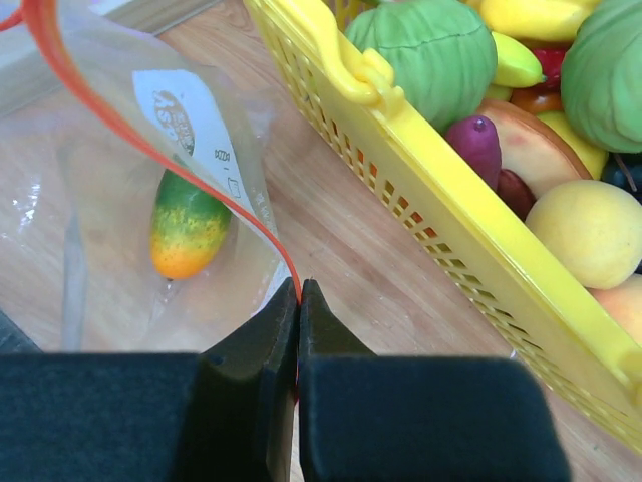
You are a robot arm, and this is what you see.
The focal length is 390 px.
[request] What's the distance from my viewpoint to pixel (598,108)?
[reply] 22 cm
[request] Report the depth value at pixel (118,343).
[reply] 37 cm
[request] Compute the norm of the vector from pixel (92,164) to pixel (598,108).
[reply] 43 cm
[request] Depth of pixel (112,344) from the viewer?
[reply] 37 cm
[request] How far away from the viewer does pixel (92,164) sit?
[reply] 40 cm
[request] How far does pixel (499,38) lie from the point of view of this shot?
[reply] 27 cm
